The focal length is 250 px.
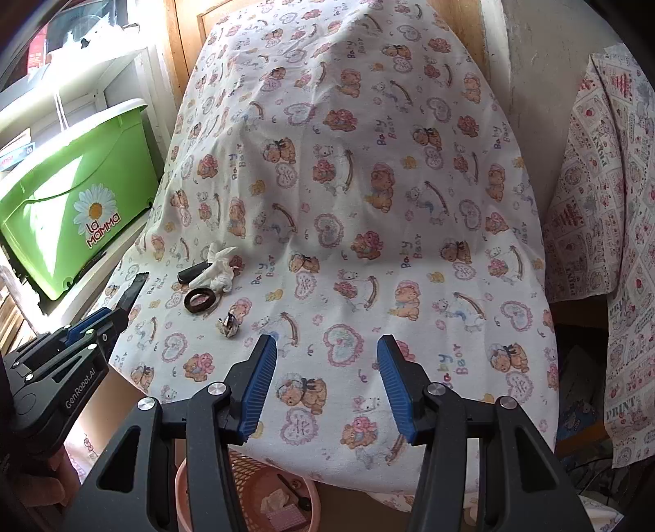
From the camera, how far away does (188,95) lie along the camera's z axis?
1.093 ft

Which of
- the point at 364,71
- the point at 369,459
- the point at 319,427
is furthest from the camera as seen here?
the point at 364,71

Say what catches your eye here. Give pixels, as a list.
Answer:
- patterned cloth [606, 254]

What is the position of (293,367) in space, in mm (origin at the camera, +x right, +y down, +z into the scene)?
(-26, 71, 186)

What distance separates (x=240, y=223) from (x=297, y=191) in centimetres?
7.7

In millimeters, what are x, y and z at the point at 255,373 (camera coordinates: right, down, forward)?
(-26, 36, 85)

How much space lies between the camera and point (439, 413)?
63 millimetres

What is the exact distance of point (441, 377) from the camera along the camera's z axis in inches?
6.26

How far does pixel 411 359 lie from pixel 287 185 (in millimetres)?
205

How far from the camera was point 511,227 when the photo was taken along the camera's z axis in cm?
24.4

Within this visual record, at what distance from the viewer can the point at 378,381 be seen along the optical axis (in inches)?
6.53

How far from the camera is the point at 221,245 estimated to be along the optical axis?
295mm

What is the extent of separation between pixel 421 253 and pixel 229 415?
238 mm

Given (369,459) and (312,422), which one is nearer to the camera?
(369,459)

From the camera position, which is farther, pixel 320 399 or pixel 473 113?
pixel 473 113

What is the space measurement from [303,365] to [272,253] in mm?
137

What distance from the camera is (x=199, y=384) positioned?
18.0 centimetres

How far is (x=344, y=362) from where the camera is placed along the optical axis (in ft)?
0.594
